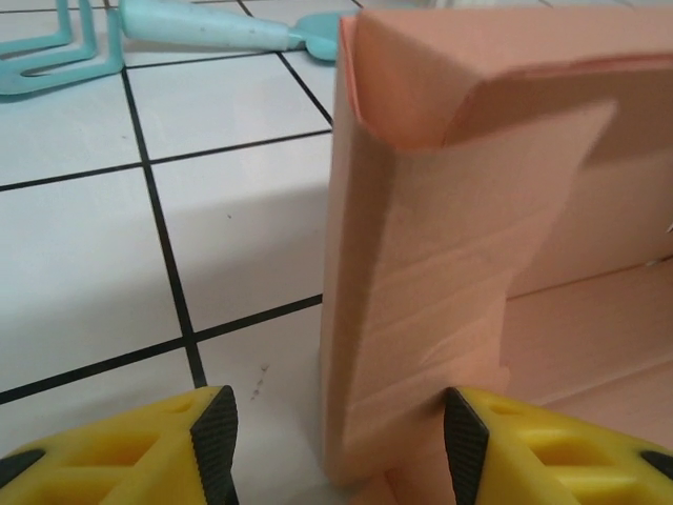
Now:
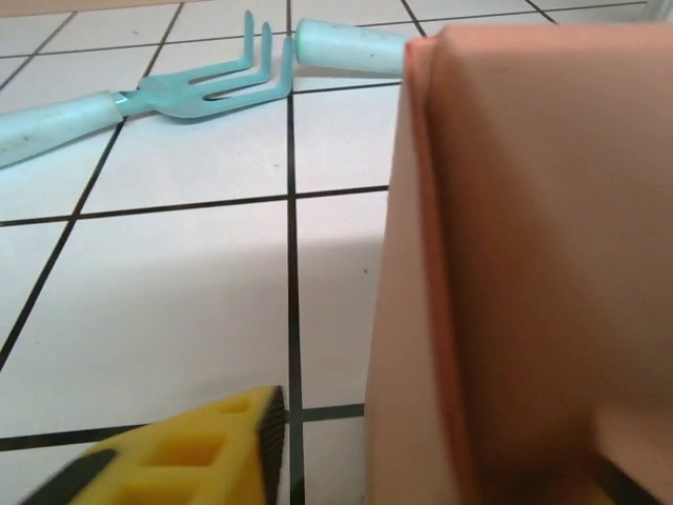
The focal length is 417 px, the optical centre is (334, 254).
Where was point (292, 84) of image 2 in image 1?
[124, 59]
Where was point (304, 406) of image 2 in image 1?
[196, 332]
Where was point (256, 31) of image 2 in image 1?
[70, 4]
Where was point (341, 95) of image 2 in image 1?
[177, 69]
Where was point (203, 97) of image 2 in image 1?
[20, 73]
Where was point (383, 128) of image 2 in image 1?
[224, 97]
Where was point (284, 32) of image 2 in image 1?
[101, 6]
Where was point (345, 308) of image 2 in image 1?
[218, 249]
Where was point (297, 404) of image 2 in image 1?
[189, 332]
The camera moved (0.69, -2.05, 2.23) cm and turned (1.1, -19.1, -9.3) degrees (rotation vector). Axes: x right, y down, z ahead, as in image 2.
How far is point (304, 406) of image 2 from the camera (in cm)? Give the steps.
Same point in image 1: (196, 332)
Lens distortion: small
With the camera's turn undone = (196, 332) rotated by (-1.1, 19.1, 9.3) degrees = (328, 325)
Parallax in y = 325 - 406 = -81 px
Pixels from centre = 325 - 254 = 71 px
Depth = (focal length * move down - pixels from centre * move ahead) / parallax = (417 * (-2.05) - 71 * 2.23) / (-81) = (-854.85 - 158.33) / (-81) = -1013.18 / (-81) = 12.5 cm
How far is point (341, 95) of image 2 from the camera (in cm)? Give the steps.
Same point in image 1: (177, 69)
Lens distortion: small
With the camera's turn undone = (177, 69) rotated by (-1.1, 19.1, 9.3) degrees = (352, 77)
Parallax in y = 77 - 95 = -18 px
Pixels from centre = 77 - 254 = -177 px
Depth = (focal length * move down - pixels from centre * move ahead) / parallax = (417 * (-2.05) - (-177) * 2.23) / (-18) = (-854.85 - (-394.71)) / (-18) = -460.14 / (-18) = 25.6 cm
